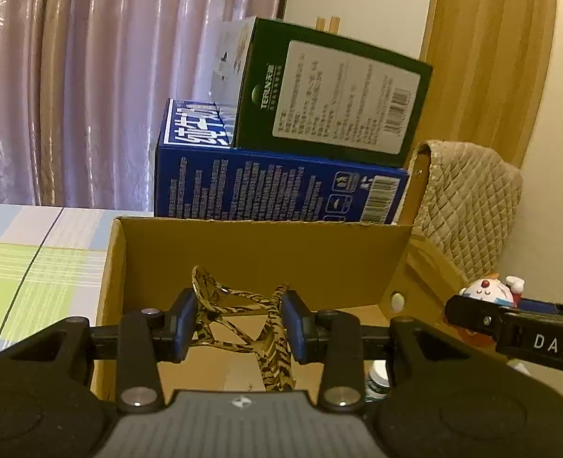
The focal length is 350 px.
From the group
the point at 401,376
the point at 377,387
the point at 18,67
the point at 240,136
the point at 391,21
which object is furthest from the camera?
the point at 18,67

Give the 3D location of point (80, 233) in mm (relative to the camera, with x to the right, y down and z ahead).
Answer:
(-294, 9, 449)

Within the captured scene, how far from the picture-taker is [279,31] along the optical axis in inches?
10.66

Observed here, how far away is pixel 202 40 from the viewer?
43.68 inches

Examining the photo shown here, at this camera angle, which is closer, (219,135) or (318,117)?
(318,117)

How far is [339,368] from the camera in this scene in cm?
7.4

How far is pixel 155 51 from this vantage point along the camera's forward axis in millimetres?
1080

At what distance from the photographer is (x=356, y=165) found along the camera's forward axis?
1.195ft

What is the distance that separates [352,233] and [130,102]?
1.110 meters

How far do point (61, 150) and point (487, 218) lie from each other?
4.684 ft

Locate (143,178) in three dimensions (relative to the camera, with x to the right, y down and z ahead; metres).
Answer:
(-0.562, -0.204, 1.330)

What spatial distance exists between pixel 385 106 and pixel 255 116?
13.9 centimetres

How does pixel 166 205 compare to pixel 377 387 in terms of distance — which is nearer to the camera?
pixel 377 387

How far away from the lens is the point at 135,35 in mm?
1025

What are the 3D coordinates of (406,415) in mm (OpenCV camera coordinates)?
(24, 35, 55)

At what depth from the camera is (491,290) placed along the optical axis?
19.3 cm

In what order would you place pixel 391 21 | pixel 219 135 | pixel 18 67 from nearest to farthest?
pixel 219 135
pixel 391 21
pixel 18 67

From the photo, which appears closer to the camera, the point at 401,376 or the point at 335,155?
the point at 401,376

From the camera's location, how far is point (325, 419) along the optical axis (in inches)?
2.24

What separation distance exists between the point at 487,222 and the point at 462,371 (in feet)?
2.762

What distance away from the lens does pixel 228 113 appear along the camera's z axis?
0.346 m

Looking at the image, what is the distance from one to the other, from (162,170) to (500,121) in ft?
2.598

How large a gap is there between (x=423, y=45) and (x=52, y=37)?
3.700ft
